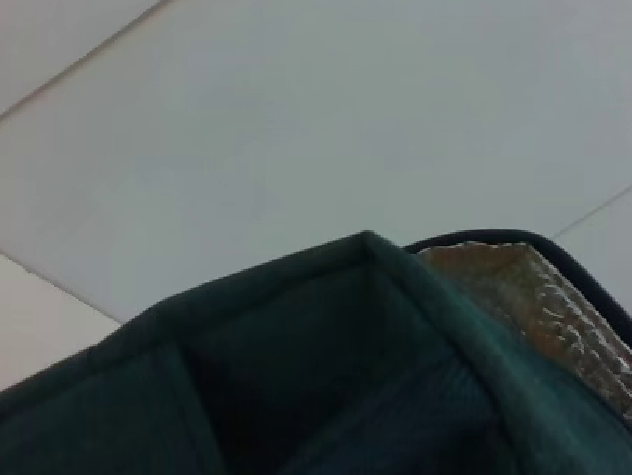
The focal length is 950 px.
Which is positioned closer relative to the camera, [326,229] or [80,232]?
[80,232]

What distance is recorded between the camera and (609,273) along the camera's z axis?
2.589 feet

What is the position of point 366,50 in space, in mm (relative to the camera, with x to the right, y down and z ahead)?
(25, -92, 466)

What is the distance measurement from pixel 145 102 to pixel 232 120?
0.161ft

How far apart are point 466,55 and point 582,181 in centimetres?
19.4

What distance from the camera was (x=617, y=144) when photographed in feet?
2.086

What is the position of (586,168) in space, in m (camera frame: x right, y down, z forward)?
(0.183, -0.047, 0.644)

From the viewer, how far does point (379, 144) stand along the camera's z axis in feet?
1.726

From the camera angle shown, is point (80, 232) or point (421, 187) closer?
point (80, 232)

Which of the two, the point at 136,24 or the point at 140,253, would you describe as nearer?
the point at 136,24

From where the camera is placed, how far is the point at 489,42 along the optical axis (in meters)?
0.500

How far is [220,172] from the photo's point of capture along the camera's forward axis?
1.602 feet

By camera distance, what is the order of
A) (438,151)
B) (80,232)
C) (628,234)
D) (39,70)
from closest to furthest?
(39,70)
(80,232)
(438,151)
(628,234)

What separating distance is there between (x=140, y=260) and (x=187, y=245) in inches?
1.05

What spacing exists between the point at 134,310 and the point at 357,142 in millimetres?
162

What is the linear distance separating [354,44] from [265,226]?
0.129m

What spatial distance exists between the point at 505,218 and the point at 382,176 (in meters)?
0.135

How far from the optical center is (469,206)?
0.616 metres

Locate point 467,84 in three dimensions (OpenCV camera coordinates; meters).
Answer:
(0.083, -0.084, 0.520)

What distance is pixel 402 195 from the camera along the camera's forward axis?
22.61 inches

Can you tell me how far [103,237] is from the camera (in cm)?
48.9

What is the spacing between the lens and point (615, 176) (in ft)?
2.194

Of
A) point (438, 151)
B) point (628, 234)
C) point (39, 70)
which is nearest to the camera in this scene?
point (39, 70)
